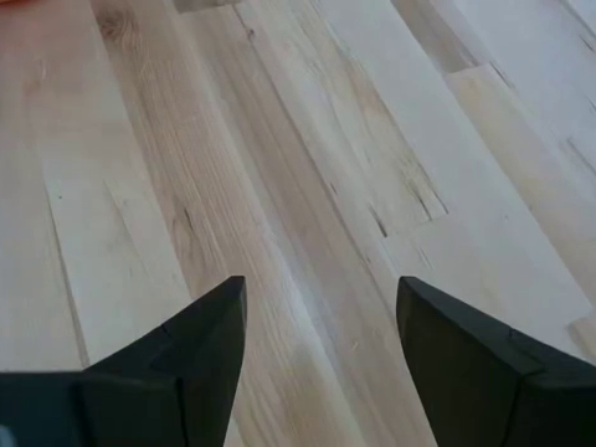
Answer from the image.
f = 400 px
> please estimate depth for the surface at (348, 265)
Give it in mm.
Approximately 167mm.
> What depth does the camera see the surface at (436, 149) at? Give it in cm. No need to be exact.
About 19cm.
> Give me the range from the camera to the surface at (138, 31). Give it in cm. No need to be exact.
Somewhere near 20cm.
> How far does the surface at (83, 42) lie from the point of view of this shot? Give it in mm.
About 194mm from the camera.
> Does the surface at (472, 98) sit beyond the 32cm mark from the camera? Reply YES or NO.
NO.
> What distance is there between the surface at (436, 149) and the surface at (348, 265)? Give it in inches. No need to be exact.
About 3in.
